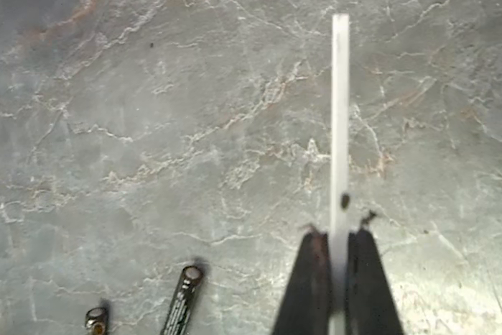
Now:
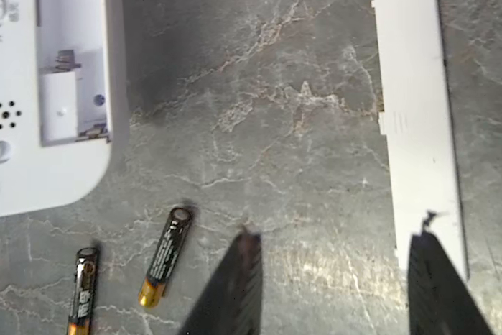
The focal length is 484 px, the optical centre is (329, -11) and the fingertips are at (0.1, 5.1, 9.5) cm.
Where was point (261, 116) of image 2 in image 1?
[269, 173]
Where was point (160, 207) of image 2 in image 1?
[170, 265]
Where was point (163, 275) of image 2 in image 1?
out of view
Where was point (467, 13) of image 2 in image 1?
[466, 73]
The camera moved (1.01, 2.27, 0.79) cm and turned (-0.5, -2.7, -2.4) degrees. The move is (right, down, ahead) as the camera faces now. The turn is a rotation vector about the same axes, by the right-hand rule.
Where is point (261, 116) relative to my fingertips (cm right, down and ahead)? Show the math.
Same point in image 1: (269, 173)
Lens distortion: small, but non-square pixels can throw off triangulation
Estimated depth ≈ 21.3 cm
Right of the camera ≈ -3.0 cm
Down from the camera ≈ 5.2 cm
From the fingertips = (right, down, depth) - fingertips = (-3.0, 5.2, 21.3) - (0.1, 5.1, 9.5) = (-3.1, 0.1, 11.8) cm
Between the fingers? no
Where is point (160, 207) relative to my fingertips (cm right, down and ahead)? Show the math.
Same point in image 1: (170, 265)
Lens distortion: small, but non-square pixels can throw off triangulation
Estimated depth ≈ 23.7 cm
Right of the camera ≈ -8.3 cm
Down from the camera ≈ 10.0 cm
From the fingertips = (right, down, depth) - fingertips = (-8.3, 10.0, 23.7) - (0.1, 5.1, 9.5) = (-8.4, 4.9, 14.2) cm
Between the fingers? no
